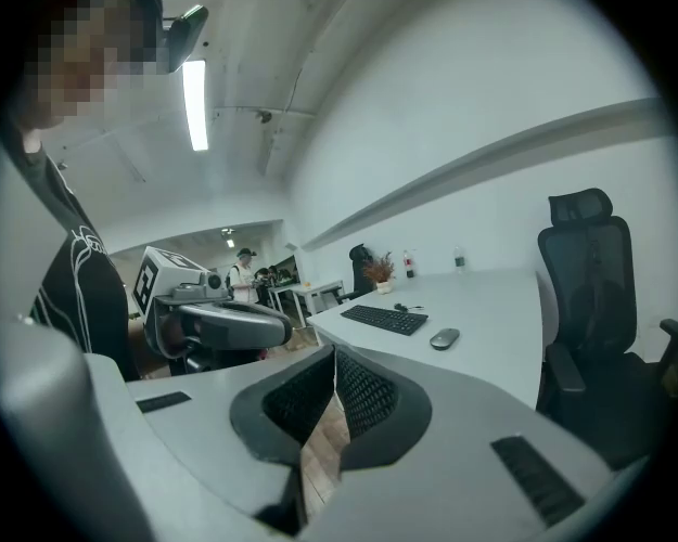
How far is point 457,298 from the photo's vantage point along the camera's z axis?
65.3 centimetres

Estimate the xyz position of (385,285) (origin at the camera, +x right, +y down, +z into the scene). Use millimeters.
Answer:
(315, 99, 1083)

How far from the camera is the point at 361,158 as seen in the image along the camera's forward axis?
1.354 m

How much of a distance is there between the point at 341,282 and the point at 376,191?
4.761 feet

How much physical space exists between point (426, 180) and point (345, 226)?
1.167m

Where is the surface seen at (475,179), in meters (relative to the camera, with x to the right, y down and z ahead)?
(0.879, -0.584, 0.791)

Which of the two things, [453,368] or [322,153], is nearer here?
[453,368]

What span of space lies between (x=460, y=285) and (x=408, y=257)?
0.610 metres

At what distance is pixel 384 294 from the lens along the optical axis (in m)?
1.086

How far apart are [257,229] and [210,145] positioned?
2.459 meters

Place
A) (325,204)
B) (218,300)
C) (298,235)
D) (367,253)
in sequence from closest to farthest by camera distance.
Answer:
(218,300)
(367,253)
(325,204)
(298,235)

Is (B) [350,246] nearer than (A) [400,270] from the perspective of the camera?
No

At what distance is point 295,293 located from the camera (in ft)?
8.594

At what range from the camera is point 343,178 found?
164.7 centimetres

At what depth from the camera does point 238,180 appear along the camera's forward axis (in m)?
2.666

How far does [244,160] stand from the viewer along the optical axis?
254.5cm

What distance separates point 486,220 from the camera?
0.816 meters

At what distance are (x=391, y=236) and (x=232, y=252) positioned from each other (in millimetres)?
4816

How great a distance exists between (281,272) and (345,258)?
2.280 metres

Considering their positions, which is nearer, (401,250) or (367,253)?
(401,250)

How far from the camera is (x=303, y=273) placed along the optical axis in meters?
3.359

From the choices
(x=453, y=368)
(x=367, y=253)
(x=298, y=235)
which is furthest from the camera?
(x=298, y=235)

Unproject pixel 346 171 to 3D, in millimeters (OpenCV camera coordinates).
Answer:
(83, -1046, 1570)
